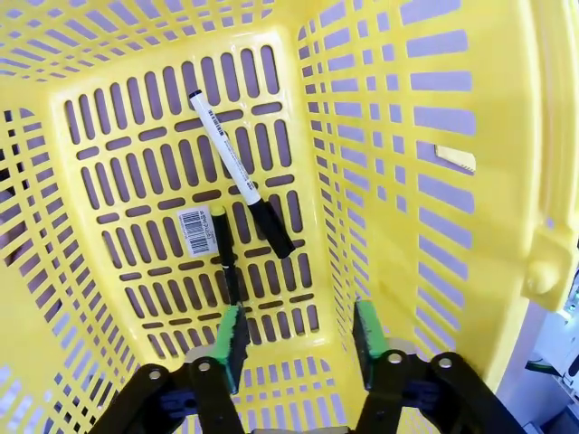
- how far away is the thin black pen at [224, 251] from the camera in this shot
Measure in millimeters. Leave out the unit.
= 243
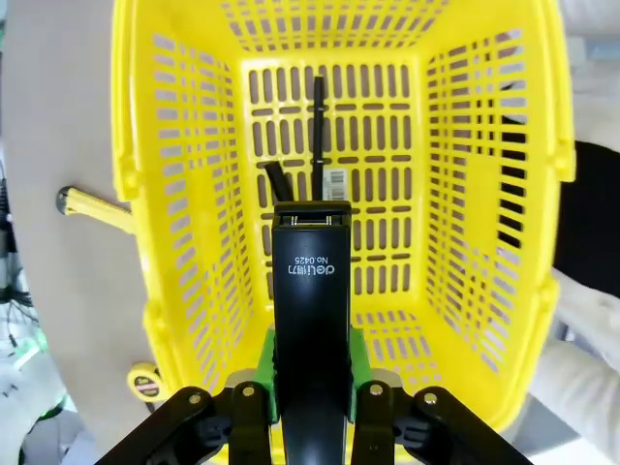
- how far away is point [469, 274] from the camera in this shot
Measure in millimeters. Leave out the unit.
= 280
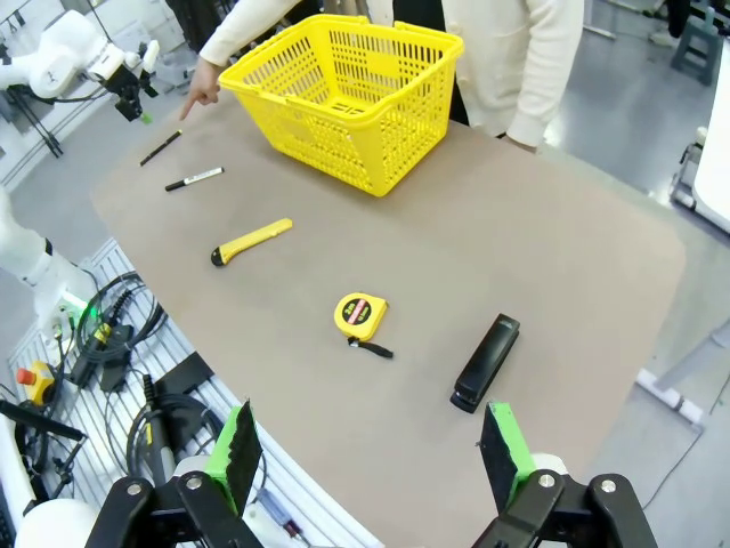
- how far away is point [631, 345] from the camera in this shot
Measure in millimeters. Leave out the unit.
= 450
